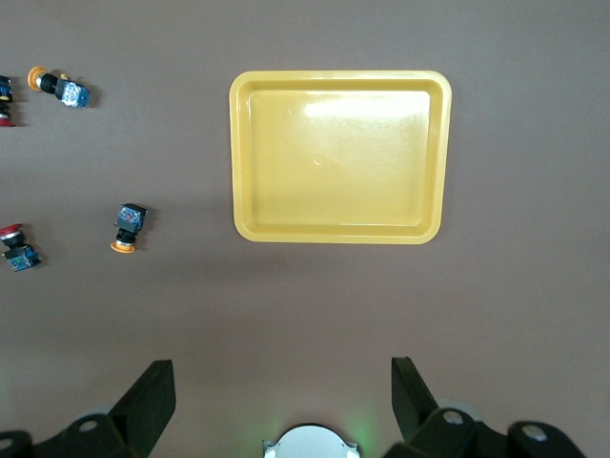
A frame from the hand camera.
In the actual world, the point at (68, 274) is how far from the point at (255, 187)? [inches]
15.4 inches
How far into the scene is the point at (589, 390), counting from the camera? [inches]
26.2 inches, roughly.
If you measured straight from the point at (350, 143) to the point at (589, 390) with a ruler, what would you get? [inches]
~24.5 inches
